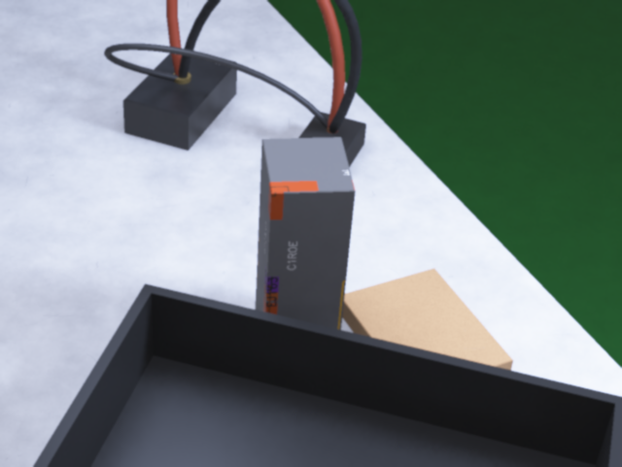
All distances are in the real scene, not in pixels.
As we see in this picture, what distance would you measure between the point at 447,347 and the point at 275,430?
0.171m

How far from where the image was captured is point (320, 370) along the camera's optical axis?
0.968 metres

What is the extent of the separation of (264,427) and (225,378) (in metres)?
0.064

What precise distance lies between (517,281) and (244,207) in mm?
283

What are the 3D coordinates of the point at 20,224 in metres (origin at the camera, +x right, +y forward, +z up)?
(-0.284, 1.149, 0.009)

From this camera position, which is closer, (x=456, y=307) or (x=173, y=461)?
(x=173, y=461)

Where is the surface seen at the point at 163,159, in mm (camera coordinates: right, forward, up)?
(-157, 1249, 79)

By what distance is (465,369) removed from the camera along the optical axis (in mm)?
923

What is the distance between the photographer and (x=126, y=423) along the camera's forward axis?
951mm

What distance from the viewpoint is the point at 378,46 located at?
3.045 m

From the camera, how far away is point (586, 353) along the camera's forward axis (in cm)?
105.3

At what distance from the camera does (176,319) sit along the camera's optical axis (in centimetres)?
97.9

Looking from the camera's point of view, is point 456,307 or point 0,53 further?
point 0,53

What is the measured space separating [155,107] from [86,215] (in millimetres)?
152

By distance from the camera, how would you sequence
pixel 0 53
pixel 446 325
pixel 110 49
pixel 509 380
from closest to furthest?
1. pixel 509 380
2. pixel 446 325
3. pixel 110 49
4. pixel 0 53

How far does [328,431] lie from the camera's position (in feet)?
3.141

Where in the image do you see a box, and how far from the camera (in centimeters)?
(304, 229), 92.5 centimeters

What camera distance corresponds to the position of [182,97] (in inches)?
49.68
